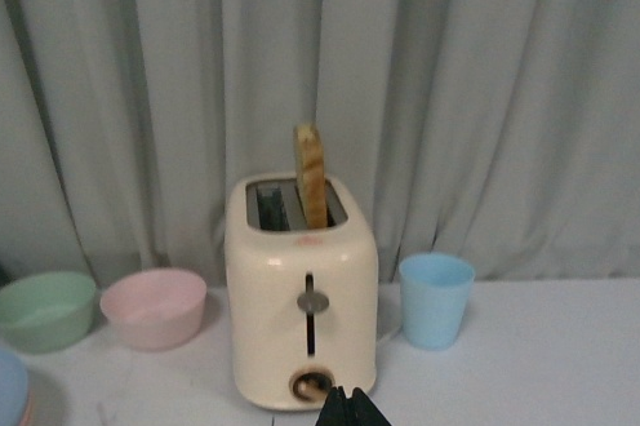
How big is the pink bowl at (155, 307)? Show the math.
Real size ~ 11.4 cm
Edges: (102, 309), (203, 309)
Size in the image = 203 - 102 = 101 px
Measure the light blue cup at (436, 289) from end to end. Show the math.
Real size ~ 10.4 cm
Edges: (436, 253), (436, 349)
Size in the image = 349 - 253 = 96 px
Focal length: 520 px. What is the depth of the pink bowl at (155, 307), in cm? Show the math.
Distance from the camera = focal length * real size / size in the image = 520 * 11.4 / 101 = 58.7 cm
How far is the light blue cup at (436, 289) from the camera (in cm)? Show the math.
Distance from the camera = focal length * real size / size in the image = 520 * 10.4 / 96 = 56.3 cm
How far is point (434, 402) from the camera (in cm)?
48.2
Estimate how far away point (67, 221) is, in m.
0.617
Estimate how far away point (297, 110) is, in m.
0.549
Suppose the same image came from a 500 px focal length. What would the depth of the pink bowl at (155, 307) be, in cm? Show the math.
Distance from the camera = focal length * real size / size in the image = 500 * 11.4 / 101 = 56.4 cm
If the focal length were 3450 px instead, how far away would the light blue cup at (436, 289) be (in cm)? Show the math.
Distance from the camera = focal length * real size / size in the image = 3450 * 10.4 / 96 = 373.8 cm
